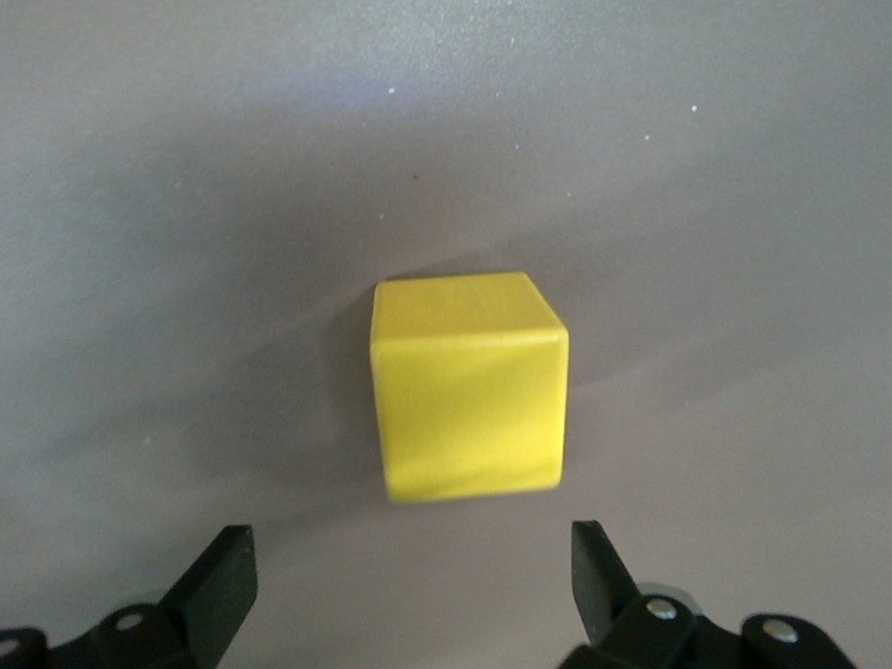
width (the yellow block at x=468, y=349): 5.2 cm
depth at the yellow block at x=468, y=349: 14.1 cm
